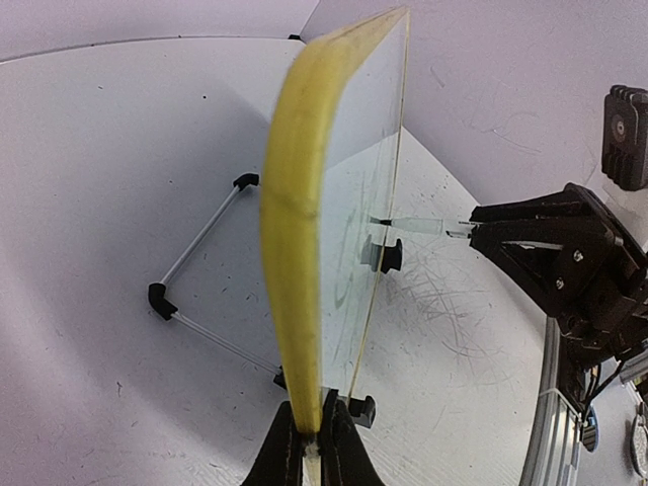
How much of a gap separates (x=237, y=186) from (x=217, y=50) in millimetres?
288

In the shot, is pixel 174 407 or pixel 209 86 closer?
pixel 174 407

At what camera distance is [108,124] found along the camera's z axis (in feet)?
0.90

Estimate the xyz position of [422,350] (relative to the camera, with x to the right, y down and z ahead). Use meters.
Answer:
(0.101, 0.107, 0.302)

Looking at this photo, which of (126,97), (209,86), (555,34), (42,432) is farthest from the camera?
(555,34)

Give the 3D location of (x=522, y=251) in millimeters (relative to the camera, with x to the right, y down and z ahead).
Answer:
(124, 9, 181)

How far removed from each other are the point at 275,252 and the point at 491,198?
0.65 m

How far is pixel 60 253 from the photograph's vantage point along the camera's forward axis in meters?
0.19

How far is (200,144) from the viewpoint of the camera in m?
0.32

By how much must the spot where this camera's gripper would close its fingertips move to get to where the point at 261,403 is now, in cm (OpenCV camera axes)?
(-3.5, 5.7, 11.1)

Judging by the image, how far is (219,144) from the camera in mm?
333

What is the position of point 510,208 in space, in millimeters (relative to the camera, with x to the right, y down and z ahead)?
(116, -17, 182)

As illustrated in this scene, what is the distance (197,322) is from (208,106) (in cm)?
25.5

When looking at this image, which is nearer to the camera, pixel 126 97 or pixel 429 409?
pixel 429 409

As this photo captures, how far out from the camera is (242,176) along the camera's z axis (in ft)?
1.02

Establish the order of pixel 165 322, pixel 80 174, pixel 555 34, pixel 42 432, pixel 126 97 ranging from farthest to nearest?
pixel 555 34
pixel 126 97
pixel 80 174
pixel 165 322
pixel 42 432

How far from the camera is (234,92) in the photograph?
1.326 ft

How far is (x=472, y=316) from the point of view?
37.3 cm

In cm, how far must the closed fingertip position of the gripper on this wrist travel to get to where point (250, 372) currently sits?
13.4

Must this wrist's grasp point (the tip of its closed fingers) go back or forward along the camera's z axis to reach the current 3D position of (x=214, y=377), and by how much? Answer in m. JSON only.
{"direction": "forward", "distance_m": 0.107}

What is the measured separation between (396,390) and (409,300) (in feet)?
0.33

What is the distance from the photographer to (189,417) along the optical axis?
0.581 ft

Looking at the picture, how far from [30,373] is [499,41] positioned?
2.390 feet

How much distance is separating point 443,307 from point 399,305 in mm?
69

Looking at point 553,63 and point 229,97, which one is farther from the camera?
point 553,63

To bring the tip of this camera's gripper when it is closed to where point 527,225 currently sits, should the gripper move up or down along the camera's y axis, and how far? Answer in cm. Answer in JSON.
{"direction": "up", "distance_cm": 5.8}

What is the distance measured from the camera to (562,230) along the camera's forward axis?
0.15 meters
